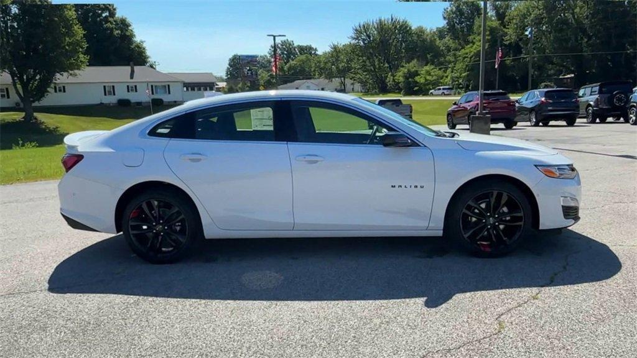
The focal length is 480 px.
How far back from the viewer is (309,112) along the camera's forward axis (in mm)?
4809

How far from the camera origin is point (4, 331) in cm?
352

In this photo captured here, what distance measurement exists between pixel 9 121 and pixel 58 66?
7841 millimetres

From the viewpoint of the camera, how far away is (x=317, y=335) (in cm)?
333

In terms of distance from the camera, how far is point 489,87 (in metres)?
70.4

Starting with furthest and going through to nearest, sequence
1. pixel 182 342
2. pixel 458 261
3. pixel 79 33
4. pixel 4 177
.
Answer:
pixel 79 33
pixel 4 177
pixel 458 261
pixel 182 342

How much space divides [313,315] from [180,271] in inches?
63.4

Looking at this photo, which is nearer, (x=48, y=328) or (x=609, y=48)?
(x=48, y=328)

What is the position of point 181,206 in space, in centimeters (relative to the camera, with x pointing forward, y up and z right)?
(467, -26, -132)

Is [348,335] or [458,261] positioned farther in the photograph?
[458,261]

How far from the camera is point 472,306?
3.67 m

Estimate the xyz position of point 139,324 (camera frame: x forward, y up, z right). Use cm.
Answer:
(357, -108, -133)

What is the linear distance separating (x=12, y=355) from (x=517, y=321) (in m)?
3.45

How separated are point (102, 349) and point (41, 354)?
392 mm

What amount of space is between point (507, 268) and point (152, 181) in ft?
11.3

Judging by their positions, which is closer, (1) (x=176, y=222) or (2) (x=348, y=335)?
(2) (x=348, y=335)

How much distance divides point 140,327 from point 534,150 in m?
3.88

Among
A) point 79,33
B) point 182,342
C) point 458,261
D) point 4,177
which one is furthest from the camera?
point 79,33

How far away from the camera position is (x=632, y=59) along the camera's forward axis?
182ft

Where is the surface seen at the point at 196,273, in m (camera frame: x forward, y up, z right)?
(4.55, -0.89, -1.15)

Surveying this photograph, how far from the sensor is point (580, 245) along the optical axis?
197 inches

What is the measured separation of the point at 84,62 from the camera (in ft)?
165

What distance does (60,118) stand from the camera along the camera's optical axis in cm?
5206
